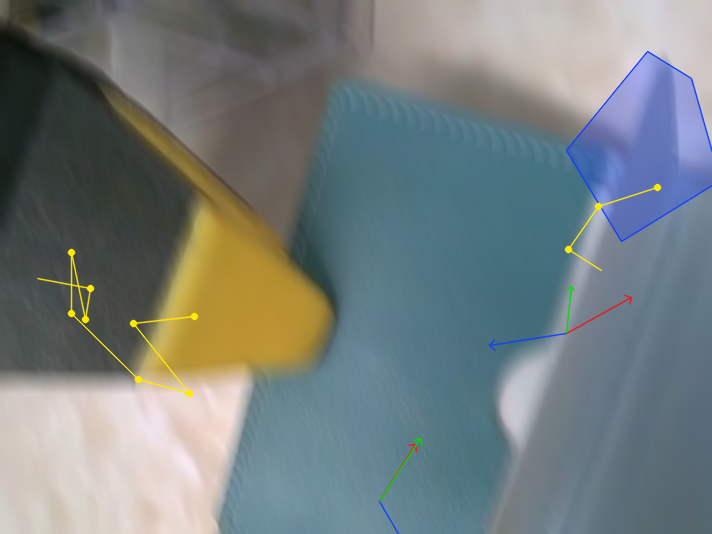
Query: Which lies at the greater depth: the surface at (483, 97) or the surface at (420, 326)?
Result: The surface at (483, 97).
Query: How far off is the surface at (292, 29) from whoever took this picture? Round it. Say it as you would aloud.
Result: Twenty-two centimetres.
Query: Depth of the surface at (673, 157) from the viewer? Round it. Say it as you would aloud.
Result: Thirteen centimetres.
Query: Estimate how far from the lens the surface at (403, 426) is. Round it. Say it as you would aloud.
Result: Fourteen centimetres.
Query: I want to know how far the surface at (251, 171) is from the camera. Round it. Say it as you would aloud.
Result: Twenty-two centimetres.
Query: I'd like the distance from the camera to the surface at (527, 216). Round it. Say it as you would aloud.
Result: Fourteen centimetres.
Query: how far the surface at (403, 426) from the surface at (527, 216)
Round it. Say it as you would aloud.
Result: Five centimetres.
